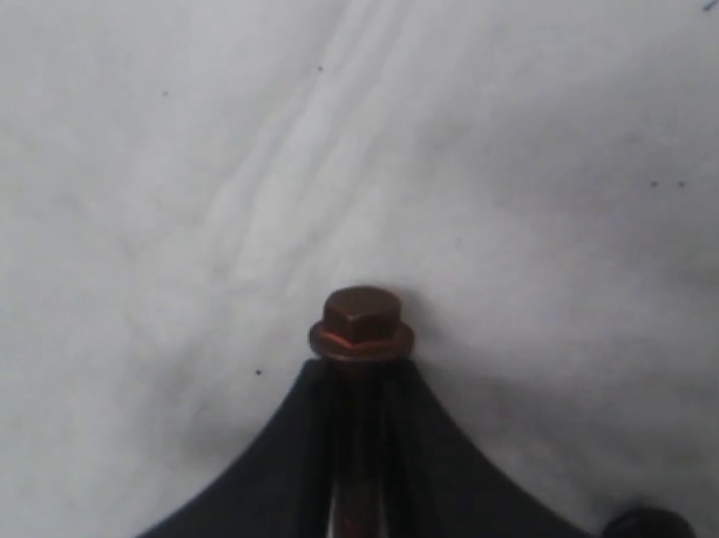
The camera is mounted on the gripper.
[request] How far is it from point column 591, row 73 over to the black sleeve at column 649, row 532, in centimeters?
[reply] I get 8.6 cm.
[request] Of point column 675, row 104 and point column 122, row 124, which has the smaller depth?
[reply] Should be point column 675, row 104.
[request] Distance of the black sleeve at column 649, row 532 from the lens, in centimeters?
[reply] I'd say 11.1 cm.
